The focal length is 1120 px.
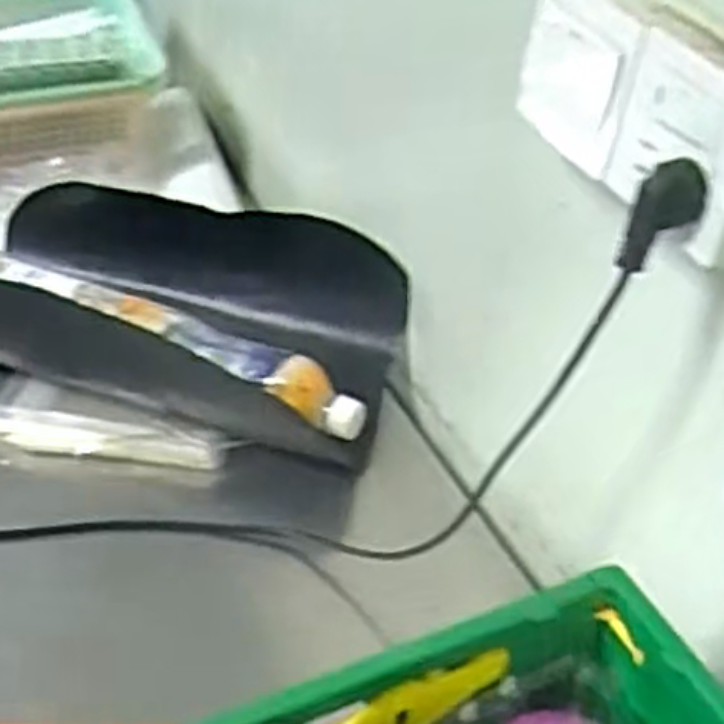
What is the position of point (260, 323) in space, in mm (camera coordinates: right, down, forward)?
(-85, -32, 940)

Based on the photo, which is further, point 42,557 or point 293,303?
point 293,303

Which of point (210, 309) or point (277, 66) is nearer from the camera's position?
point (210, 309)

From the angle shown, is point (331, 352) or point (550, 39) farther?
point (331, 352)

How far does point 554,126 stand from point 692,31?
100mm

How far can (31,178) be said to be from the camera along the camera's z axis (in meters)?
1.012

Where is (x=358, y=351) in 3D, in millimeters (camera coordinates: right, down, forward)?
(-3, -9, 913)

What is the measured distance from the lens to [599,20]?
1.967ft

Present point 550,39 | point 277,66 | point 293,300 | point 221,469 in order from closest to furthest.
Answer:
point 550,39 < point 221,469 < point 293,300 < point 277,66

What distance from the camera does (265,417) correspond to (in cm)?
82.7

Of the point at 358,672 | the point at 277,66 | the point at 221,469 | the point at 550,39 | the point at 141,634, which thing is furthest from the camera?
the point at 277,66

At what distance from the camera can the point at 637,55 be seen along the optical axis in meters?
0.584

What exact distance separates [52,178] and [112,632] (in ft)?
1.489

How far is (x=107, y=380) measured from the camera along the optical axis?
841 mm

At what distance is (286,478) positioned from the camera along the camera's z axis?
83.9 cm

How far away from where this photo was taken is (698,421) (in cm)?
65.0

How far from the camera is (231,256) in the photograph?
936 millimetres

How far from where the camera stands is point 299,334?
3.024 feet

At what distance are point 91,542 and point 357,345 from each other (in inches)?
10.59

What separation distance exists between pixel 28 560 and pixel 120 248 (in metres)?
0.298

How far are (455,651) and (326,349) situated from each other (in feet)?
1.365

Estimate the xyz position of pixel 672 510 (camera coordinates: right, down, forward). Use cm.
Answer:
(18.9, 9.1, 69.3)

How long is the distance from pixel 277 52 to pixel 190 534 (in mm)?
518
